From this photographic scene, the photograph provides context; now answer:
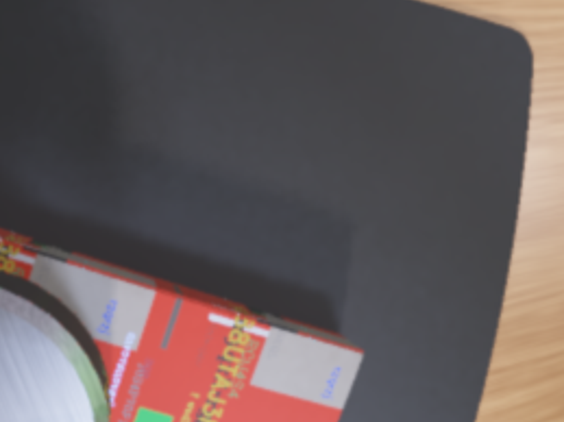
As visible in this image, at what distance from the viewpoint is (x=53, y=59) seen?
214 mm

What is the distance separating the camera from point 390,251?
0.247 metres

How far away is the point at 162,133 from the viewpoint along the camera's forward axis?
0.736 feet

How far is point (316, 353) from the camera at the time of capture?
21.5 cm

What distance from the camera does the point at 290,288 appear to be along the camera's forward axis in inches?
9.38

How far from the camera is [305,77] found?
23.6 cm

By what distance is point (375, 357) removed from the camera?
24.8 centimetres

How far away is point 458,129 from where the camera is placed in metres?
0.252

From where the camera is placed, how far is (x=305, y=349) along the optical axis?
0.214 metres
